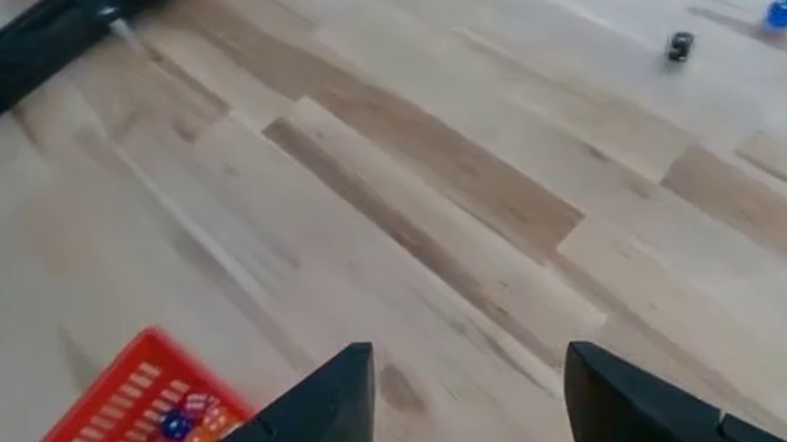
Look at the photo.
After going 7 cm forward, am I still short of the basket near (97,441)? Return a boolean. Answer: true
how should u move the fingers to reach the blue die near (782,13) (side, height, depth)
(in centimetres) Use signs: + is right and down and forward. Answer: (22.8, -7.8, 32.4)
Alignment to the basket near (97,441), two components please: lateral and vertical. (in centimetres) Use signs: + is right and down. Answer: (-18.9, 14.4)
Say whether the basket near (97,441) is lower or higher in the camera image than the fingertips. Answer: lower
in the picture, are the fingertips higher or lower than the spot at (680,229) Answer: lower
